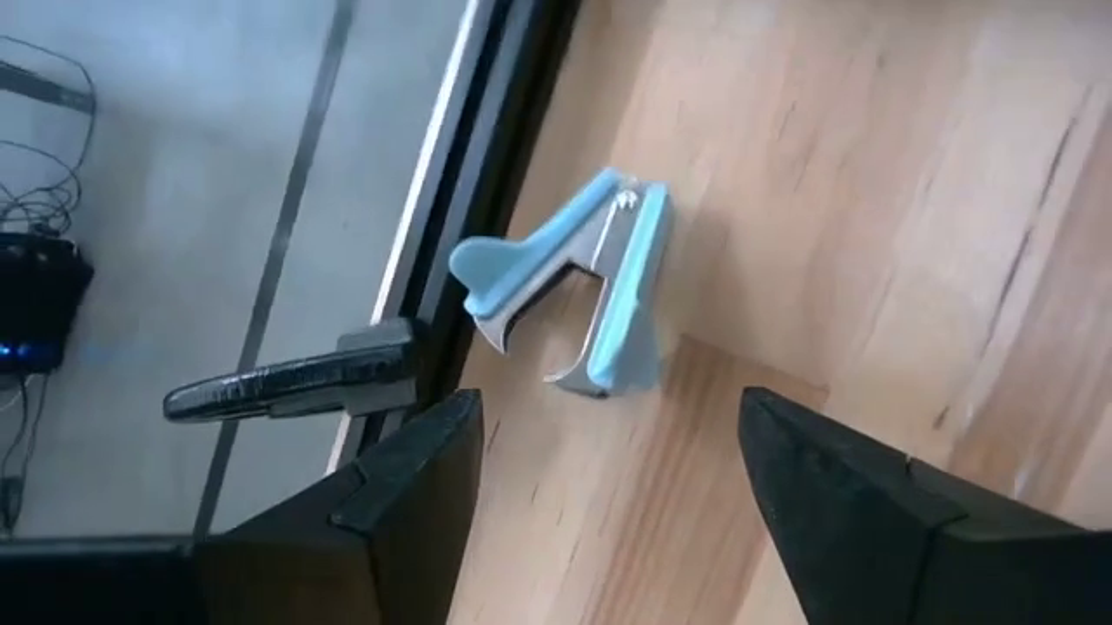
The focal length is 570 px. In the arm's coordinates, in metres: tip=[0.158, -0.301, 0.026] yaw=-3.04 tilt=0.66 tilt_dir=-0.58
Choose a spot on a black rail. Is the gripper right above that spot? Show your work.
Black rail: pixel (463, 191)
Spot straight below the gripper: (689, 391)
Gap right in the picture ~ -0.057 m
Gap up in the picture ~ 0.054 m
Picture right, in the arm's axes = (cos(yaw), sin(yaw)) = (cos(-3.04), sin(-3.04)) = (-0.995, -0.101)
Picture up, in the arm's axes = (-sin(yaw), cos(yaw)) = (0.101, -0.995)
Move = gap right * picture right + gap up * picture up = -0.057 * (-0.995, -0.101) + 0.054 * (0.101, -0.995) = (0.062, -0.048) m
Goal = tip + move = (0.158, -0.301) + (0.062, -0.048) = (0.220, -0.349) m
Distance to move = sqrt(0.062**2 + (-0.048)**2) = 0.078 m
Lined up (within 0.02 m)? 0.078 >= 0.02, so no
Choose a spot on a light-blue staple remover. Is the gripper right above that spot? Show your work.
Light-blue staple remover: pixel (633, 278)
Spot straight below the gripper: (689, 391)
Gap right in the picture ~ -0.005 m
Gap up in the picture ~ 0.027 m
Picture right, in the arm's axes = (cos(yaw), sin(yaw)) = (cos(-3.04), sin(-3.04)) = (-0.995, -0.101)
Picture up, in the arm's axes = (-sin(yaw), cos(yaw)) = (0.101, -0.995)
Move = gap right * picture right + gap up * picture up = -0.005 * (-0.995, -0.101) + 0.027 * (0.101, -0.995) = (0.008, -0.026) m
Goal = tip + move = (0.158, -0.301) + (0.008, -0.026) = (0.166, -0.327) m
Distance to move = sqrt(0.008**2 + (-0.026)**2) = 0.027 m
Lined up (within 0.02 m)? 0.027 >= 0.02, so no
